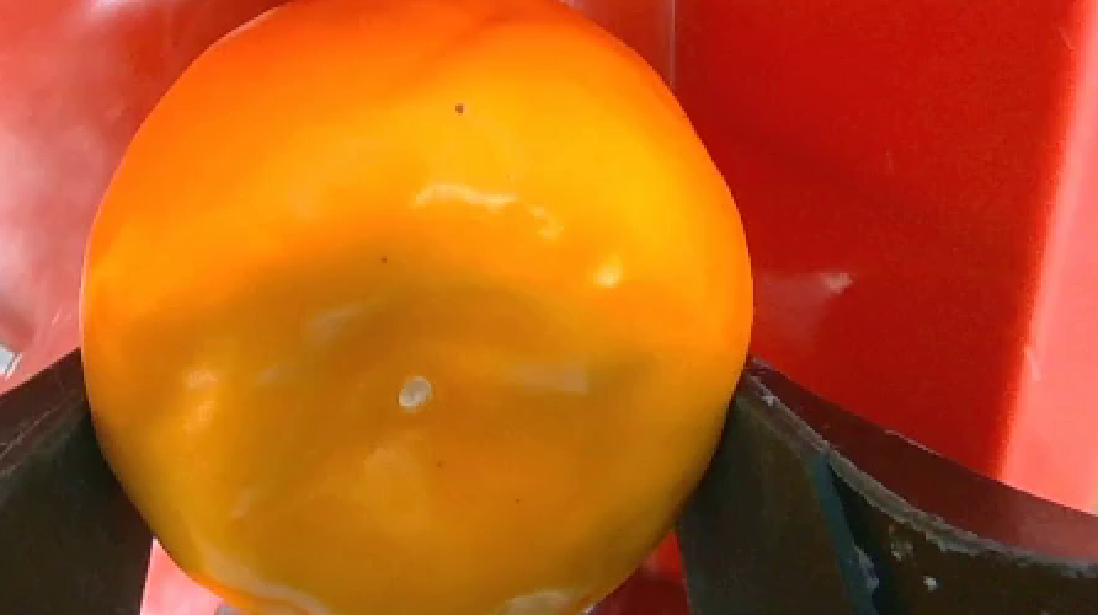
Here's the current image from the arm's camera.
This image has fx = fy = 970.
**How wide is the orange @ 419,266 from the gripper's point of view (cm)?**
Close to 7.2 cm.

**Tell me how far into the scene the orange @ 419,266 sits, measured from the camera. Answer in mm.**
It's 91 mm away.

